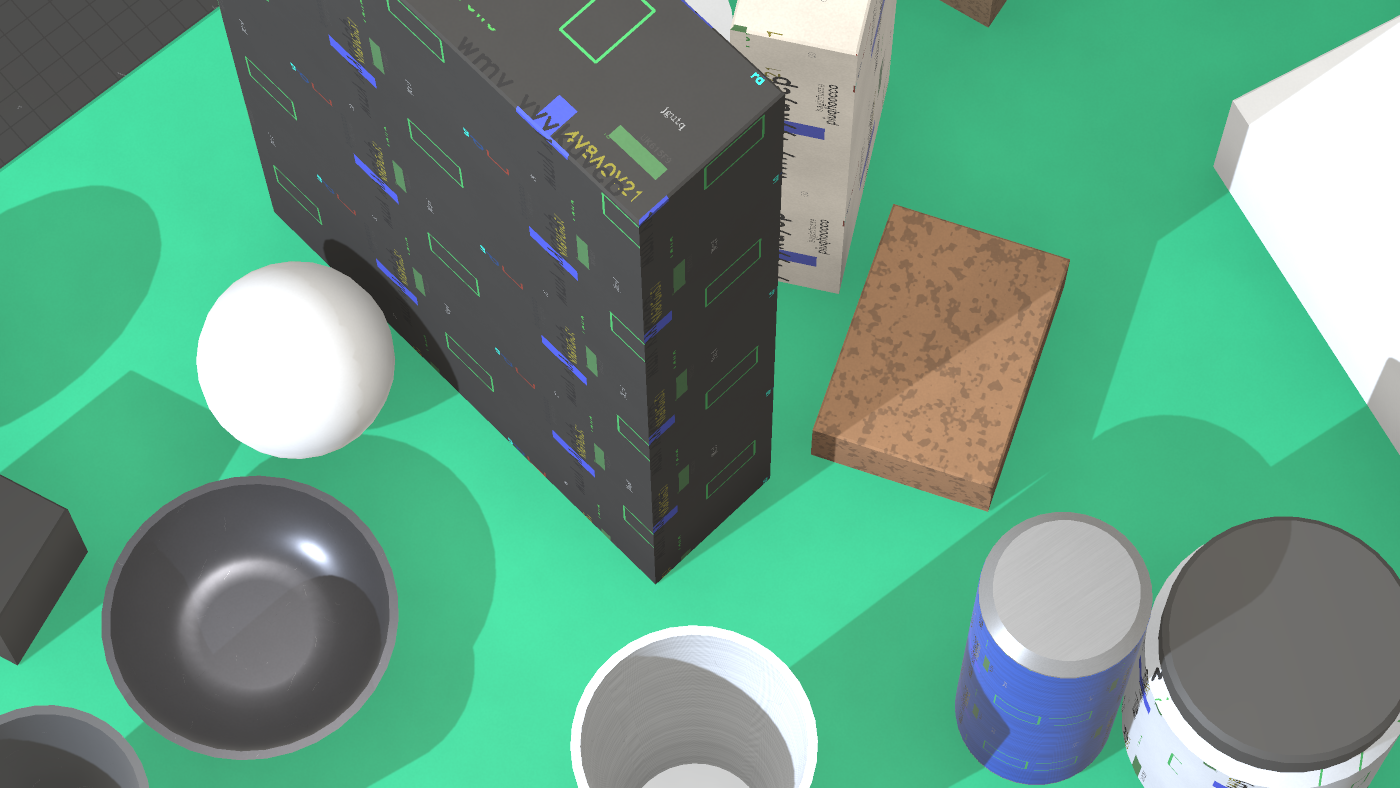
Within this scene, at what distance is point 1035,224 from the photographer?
4.516ft

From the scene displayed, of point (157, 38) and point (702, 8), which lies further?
point (157, 38)

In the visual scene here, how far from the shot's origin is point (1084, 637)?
3.882 feet

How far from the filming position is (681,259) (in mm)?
1088

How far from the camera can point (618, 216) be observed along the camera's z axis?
1.047 meters

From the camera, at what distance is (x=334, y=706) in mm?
1302

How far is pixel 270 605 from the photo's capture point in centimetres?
132.4

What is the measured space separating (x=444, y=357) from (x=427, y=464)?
0.040 metres

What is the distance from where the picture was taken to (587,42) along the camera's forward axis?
3.464 feet

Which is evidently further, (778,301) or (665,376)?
(778,301)

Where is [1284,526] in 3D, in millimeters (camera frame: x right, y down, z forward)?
(184, 42, 1230)

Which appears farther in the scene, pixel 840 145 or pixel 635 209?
pixel 840 145

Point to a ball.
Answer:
(295, 360)

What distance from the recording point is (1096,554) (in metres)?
1.192

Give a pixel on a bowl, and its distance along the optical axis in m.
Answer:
(249,617), 1.322 m

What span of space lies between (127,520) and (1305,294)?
1.357ft

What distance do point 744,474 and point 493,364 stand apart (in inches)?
3.74

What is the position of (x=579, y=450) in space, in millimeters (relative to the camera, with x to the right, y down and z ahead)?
(-39, 18, 1275)

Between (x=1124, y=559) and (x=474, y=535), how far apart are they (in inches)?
9.93
